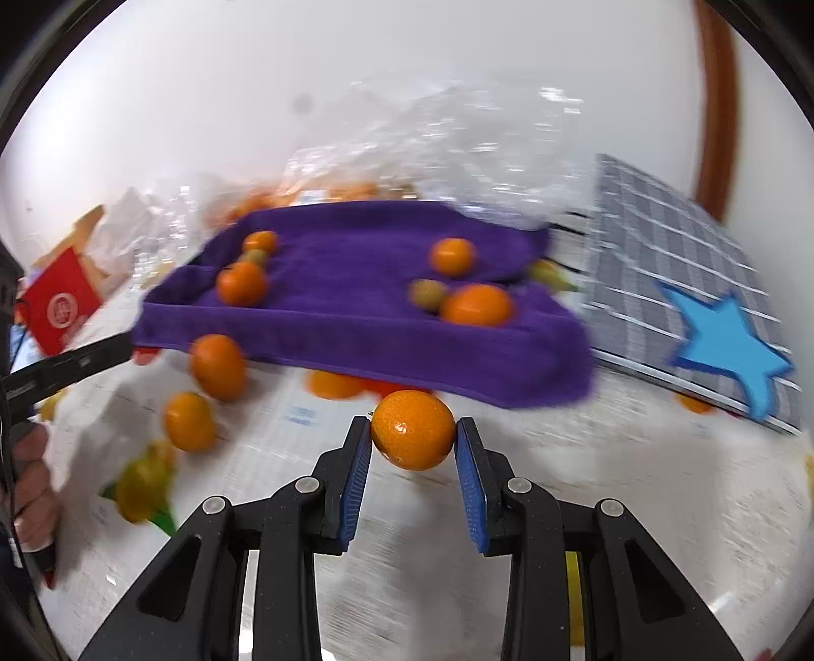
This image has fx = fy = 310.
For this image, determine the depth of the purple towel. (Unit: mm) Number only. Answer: 172
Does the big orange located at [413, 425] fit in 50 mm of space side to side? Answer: Yes.
